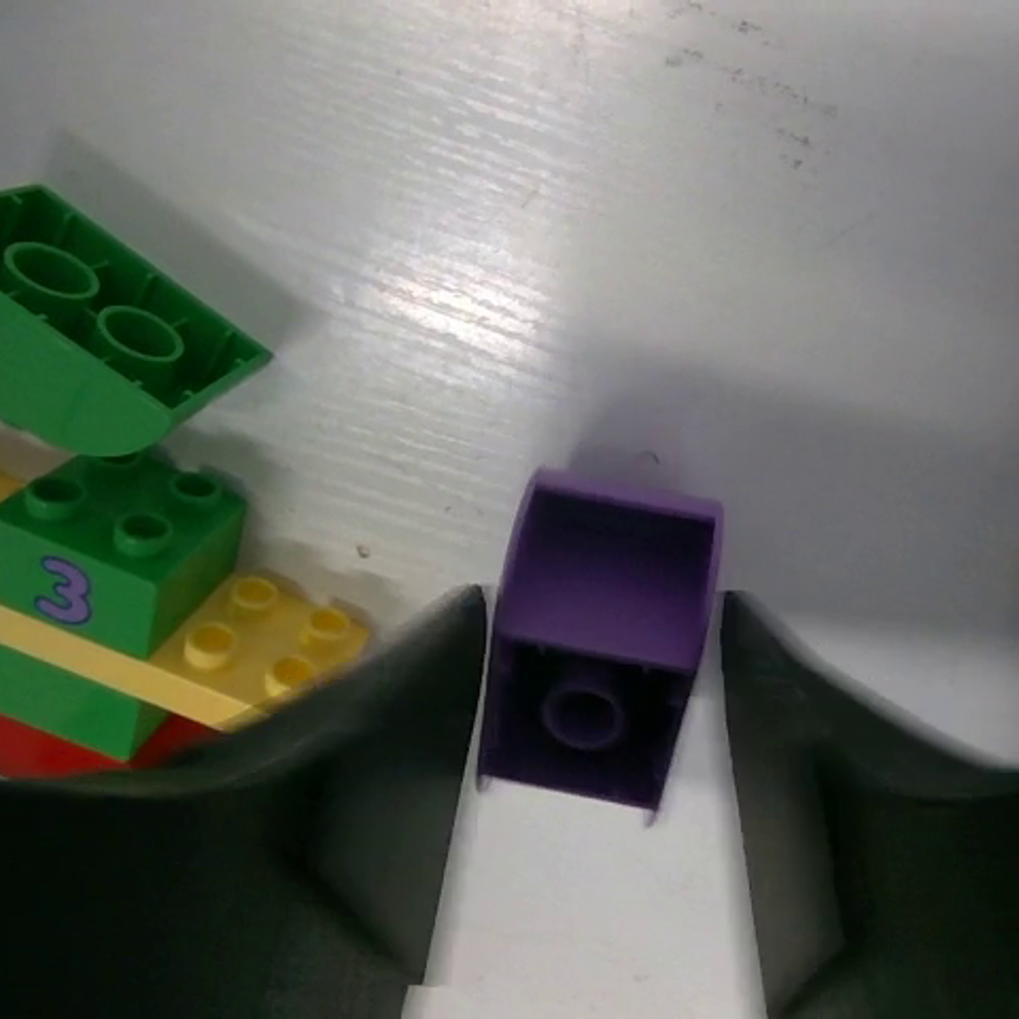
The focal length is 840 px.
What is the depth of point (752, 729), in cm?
10.3
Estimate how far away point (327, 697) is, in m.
0.094
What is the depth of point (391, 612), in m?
0.178
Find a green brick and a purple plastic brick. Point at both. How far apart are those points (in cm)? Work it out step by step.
Green brick: pixel (111, 546), depth ~ 14.4 cm
Purple plastic brick: pixel (610, 563), depth ~ 13.9 cm
Gap in the image plane ~ 8.7 cm
Depth gap = 14.4 - 13.9 = 0.5 cm
Total distance = sqrt(gap in the image plane**2 + depth gap**2) = sqrt(8.7**2 + 0.5**2) = 8.7 cm
